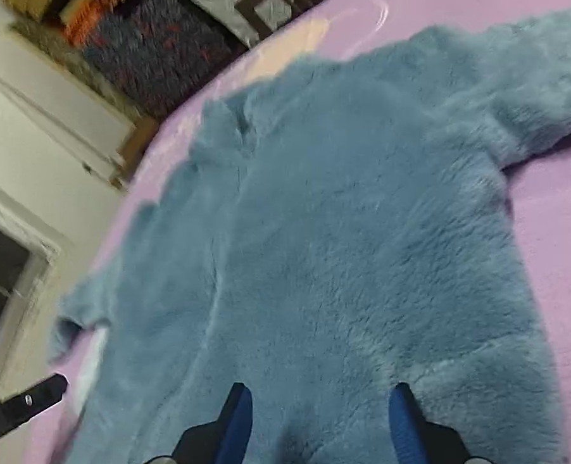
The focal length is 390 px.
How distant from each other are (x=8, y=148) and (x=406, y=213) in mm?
1555

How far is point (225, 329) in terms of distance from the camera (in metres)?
0.208

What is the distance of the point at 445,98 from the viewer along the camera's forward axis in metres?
0.188

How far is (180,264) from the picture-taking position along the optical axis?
0.299m

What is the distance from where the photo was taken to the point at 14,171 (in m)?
1.205

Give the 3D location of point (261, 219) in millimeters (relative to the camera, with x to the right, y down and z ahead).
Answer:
(-15, -8, 244)

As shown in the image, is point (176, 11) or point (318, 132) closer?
point (318, 132)

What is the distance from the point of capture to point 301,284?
0.184 m

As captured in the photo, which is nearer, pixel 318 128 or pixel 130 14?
pixel 318 128

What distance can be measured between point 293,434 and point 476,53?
232mm

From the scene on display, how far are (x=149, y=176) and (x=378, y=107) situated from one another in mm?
519

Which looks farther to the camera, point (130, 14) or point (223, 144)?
point (130, 14)

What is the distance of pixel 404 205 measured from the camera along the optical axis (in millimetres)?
166

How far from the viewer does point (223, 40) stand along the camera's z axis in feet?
4.351

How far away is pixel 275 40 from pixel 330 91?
0.358 meters

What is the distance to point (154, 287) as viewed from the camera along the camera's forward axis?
308mm

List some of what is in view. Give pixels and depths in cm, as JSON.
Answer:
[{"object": "fluffy blue sweater", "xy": [343, 237], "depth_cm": 18.3}]

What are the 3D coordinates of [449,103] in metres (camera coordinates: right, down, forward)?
(0.082, -0.069, 0.183)
